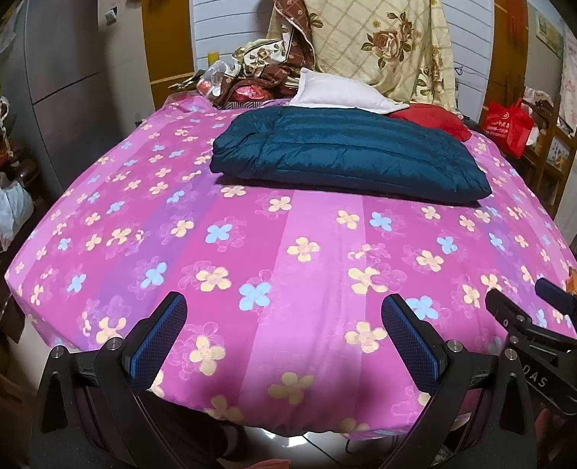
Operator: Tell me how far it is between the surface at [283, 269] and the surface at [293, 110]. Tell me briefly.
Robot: ~36.9 cm
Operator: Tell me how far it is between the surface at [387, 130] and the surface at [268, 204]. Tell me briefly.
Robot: ~26.9 cm
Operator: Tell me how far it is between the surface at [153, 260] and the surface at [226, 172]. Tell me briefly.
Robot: ~18.9 cm
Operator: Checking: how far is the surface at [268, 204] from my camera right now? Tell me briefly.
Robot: 36.7 cm, roughly.
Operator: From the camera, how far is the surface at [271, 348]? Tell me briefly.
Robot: Looks like 20.9 cm.
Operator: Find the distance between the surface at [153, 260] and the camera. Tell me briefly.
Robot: The depth is 28.1 cm.
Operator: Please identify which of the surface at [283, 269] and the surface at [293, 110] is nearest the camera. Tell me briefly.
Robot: The closer one is the surface at [283, 269].
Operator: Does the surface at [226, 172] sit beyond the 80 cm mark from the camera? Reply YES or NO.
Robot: NO
